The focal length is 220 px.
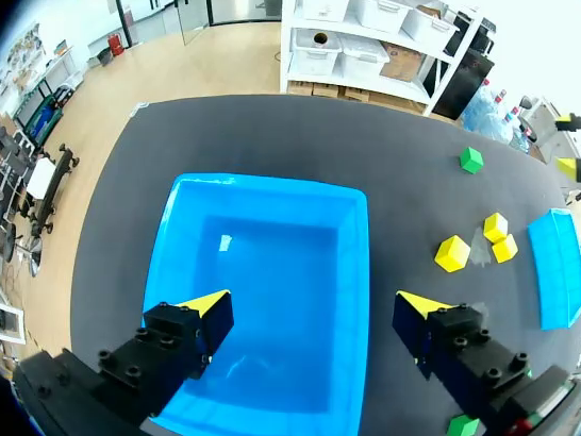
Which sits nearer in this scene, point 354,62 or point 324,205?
point 324,205

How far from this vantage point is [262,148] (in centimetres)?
28.7

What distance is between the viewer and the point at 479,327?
0.055m

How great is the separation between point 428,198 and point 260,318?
0.261 m

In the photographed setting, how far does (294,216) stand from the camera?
0.748 feet

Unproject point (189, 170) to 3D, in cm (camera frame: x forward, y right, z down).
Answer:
(27.3, -13.5, -6.2)

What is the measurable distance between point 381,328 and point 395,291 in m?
0.044

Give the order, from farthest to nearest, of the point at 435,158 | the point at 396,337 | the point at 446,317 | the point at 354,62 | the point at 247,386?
the point at 354,62, the point at 435,158, the point at 396,337, the point at 247,386, the point at 446,317

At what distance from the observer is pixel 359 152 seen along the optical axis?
29.0 cm

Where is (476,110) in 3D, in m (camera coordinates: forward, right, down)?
(1.200, 1.499, -0.895)

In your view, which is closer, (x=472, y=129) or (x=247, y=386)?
(x=247, y=386)

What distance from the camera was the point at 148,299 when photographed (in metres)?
0.145

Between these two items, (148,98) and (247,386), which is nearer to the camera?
(247,386)

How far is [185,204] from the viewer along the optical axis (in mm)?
200

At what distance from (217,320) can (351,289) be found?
0.115 m

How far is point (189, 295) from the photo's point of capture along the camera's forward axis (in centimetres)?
20.8

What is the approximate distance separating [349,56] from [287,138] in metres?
1.249

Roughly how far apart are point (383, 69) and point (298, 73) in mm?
633

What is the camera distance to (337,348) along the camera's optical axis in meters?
0.184

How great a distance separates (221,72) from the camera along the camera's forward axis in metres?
1.495

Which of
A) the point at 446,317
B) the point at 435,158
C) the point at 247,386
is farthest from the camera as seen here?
the point at 435,158

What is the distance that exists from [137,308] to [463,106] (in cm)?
227.5

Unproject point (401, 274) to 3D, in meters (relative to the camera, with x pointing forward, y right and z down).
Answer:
(0.225, 0.124, 0.066)
